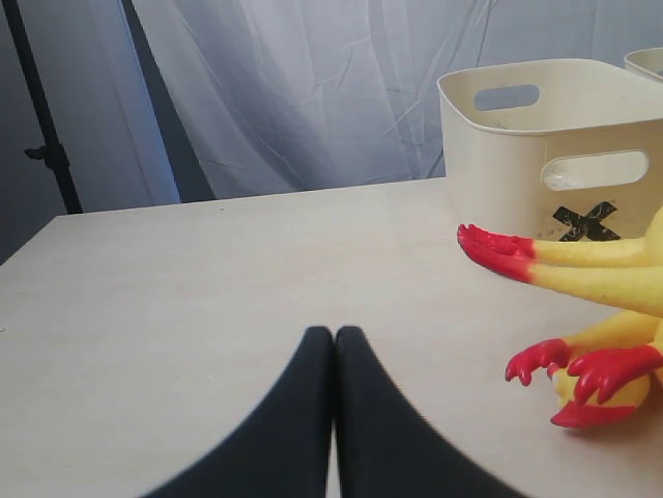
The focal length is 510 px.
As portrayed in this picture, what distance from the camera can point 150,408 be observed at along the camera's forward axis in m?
0.382

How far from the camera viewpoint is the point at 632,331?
29.8 cm

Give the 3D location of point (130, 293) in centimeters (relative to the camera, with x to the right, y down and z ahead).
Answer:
(-20.4, 6.9, 52.2)

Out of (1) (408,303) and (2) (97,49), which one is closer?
(1) (408,303)

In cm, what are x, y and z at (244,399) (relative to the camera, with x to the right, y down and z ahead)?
(-6.3, 12.8, 37.7)

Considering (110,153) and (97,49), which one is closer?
(97,49)

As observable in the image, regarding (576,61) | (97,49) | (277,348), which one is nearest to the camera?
(277,348)

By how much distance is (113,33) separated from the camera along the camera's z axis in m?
0.885

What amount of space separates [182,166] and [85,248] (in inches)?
16.20

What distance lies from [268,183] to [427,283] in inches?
22.04

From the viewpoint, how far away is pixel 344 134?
2.777ft

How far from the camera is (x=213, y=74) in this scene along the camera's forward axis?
86.1cm

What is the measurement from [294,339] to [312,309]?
0.137 feet

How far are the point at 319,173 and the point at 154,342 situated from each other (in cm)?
51.4

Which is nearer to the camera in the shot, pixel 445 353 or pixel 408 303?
pixel 445 353

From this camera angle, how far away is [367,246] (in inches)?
21.69

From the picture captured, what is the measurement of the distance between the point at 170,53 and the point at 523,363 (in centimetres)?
78.1

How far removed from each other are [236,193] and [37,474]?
715 mm

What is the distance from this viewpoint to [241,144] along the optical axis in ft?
3.087

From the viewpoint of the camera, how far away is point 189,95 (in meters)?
0.902

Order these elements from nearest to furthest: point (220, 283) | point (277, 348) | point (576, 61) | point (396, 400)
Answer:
1. point (396, 400)
2. point (277, 348)
3. point (220, 283)
4. point (576, 61)

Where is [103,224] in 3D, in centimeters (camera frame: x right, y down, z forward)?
(-30.0, -0.1, 67.8)

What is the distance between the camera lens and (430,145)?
2.717 feet
